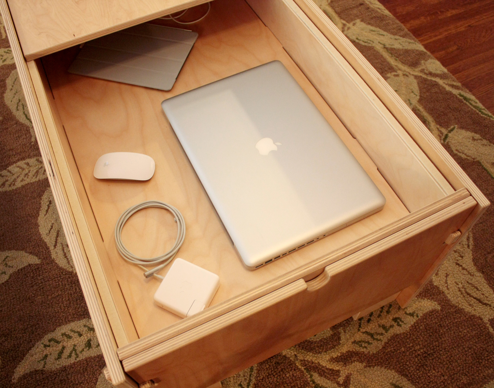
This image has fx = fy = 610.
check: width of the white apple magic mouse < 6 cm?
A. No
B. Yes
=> B. Yes
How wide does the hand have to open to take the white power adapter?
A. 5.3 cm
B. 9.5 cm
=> B. 9.5 cm
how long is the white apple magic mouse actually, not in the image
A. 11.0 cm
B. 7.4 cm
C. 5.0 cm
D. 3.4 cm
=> A. 11.0 cm
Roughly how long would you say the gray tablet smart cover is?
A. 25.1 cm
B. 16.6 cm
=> A. 25.1 cm
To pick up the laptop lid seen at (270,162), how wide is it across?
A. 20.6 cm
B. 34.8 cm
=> B. 34.8 cm
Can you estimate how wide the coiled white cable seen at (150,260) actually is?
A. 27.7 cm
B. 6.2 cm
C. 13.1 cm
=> C. 13.1 cm
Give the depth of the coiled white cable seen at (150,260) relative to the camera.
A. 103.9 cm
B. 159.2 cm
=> A. 103.9 cm
